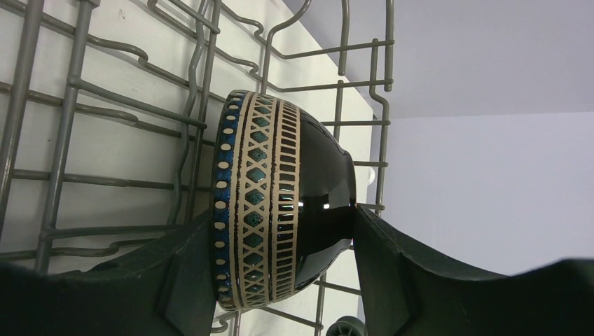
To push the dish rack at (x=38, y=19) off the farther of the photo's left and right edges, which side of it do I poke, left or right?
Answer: left
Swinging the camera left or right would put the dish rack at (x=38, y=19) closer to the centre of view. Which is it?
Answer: left
